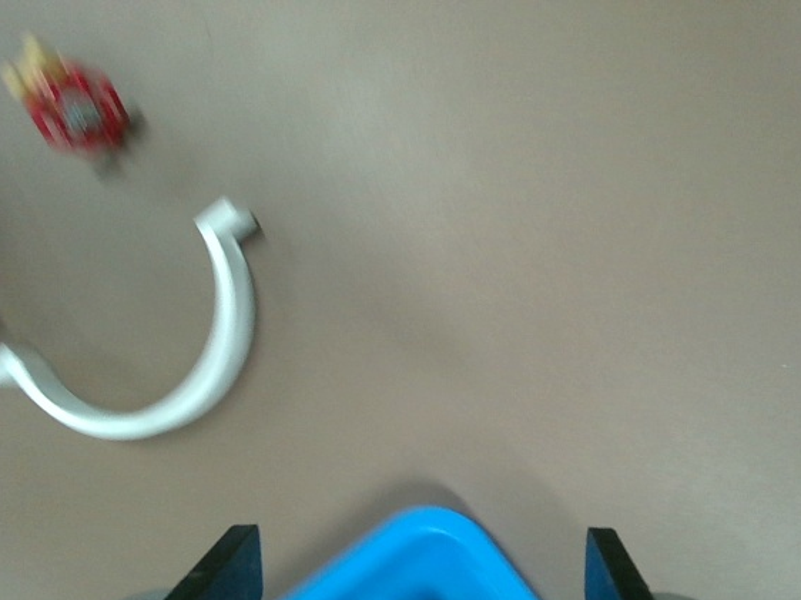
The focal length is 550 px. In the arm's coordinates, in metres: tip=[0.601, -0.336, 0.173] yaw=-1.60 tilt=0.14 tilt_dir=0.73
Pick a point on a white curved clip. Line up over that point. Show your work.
White curved clip: pixel (223, 224)
Where the gripper would land: (469, 452)
Gap right in the picture ≈ -0.143 m
Gap up in the picture ≈ 0.141 m
Picture right, in the arm's axes = (cos(yaw), sin(yaw)) = (cos(-1.60), sin(-1.60)) = (-0.029, -1.000)
Picture up, in the arm's axes = (-sin(yaw), cos(yaw)) = (1.000, -0.029)
Move = gap right × picture right + gap up × picture up = -0.143 × (-0.029, -1.000) + 0.141 × (1.000, -0.029) = (0.145, 0.139) m
Goal = tip + move = (0.601, -0.336) + (0.145, 0.139) = (0.746, -0.197) m
Distance to move = √(0.145² + 0.139²) = 0.201 m
Lined up before the move (within 0.02 m)? 0.201 ≥ 0.02, so no
